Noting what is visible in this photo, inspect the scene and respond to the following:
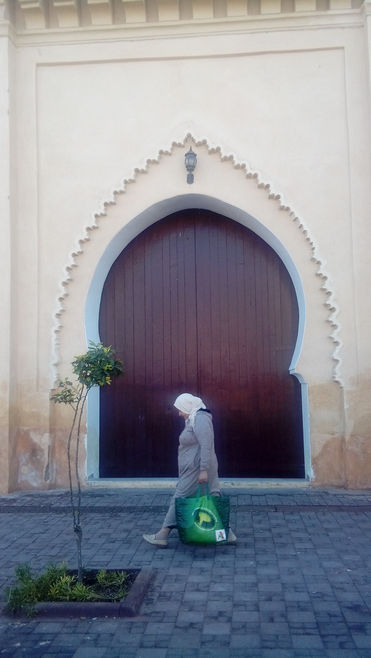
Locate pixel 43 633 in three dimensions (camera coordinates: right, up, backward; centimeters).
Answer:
(-89, -191, -345)

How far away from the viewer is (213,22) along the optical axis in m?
7.09

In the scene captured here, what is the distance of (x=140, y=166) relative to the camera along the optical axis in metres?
7.03

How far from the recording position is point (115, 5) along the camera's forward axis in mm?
7156

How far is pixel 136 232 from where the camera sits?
7.59m

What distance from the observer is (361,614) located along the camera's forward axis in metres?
3.55

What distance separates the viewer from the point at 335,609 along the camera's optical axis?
362 centimetres

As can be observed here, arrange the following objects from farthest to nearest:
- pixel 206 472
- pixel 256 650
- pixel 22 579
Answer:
1. pixel 206 472
2. pixel 22 579
3. pixel 256 650

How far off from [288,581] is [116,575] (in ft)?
4.18

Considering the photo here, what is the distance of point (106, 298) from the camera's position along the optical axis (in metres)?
7.69

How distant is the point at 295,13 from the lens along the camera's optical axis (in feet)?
22.9

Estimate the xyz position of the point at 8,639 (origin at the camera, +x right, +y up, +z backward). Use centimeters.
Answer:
(-108, -191, -338)

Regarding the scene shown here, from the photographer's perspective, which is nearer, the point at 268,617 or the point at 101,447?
the point at 268,617

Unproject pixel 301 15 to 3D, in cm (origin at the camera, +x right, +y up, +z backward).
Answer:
(147, 398, -699)

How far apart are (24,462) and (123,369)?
1.73 m

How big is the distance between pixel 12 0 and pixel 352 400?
6734mm

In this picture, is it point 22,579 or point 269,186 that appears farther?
point 269,186

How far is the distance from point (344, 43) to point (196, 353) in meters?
4.39

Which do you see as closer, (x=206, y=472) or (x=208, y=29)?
(x=206, y=472)

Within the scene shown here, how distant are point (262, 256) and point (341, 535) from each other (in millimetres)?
3819

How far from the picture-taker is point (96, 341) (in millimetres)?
7285

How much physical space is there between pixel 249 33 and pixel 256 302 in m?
3.46

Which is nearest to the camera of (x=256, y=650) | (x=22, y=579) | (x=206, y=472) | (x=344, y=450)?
(x=256, y=650)
